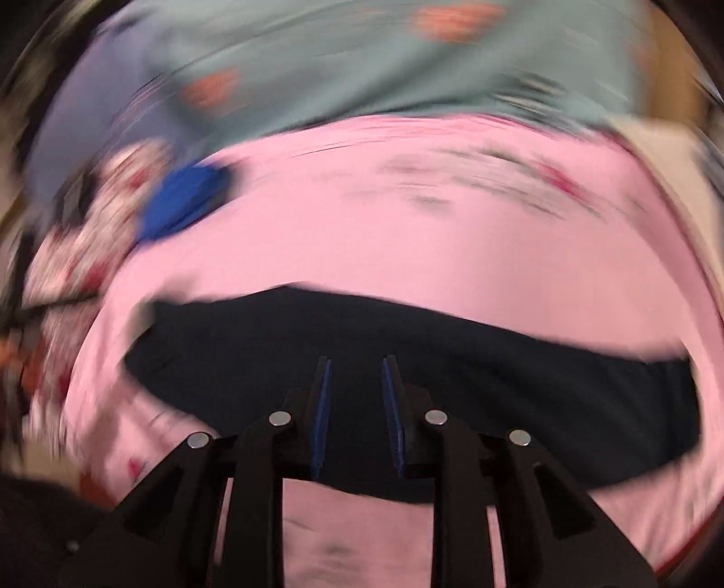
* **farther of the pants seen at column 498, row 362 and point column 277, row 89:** Point column 277, row 89
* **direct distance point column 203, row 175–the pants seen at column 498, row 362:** 0.58 meters
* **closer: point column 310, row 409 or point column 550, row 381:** Point column 310, row 409
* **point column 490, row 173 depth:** 0.37 meters
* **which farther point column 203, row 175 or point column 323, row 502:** Point column 203, row 175
